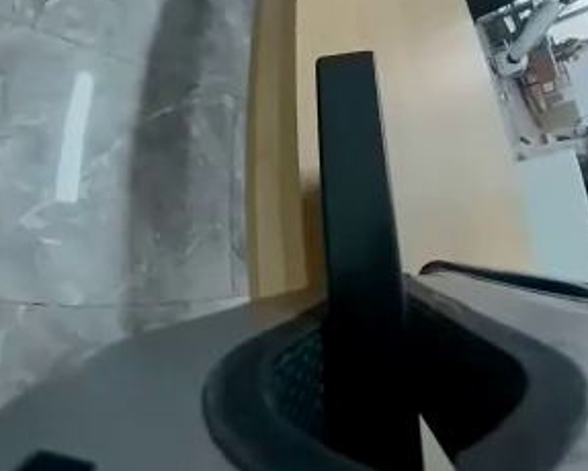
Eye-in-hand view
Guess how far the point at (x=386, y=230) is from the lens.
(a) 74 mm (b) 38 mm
a
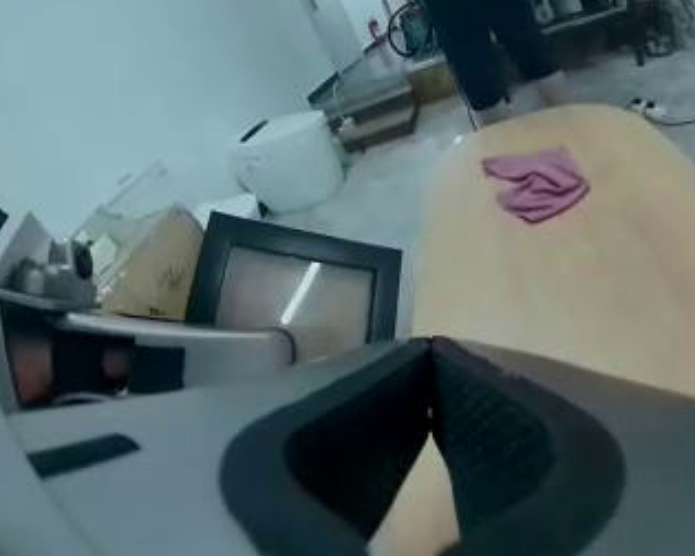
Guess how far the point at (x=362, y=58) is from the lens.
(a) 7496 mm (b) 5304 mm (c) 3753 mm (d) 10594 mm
c
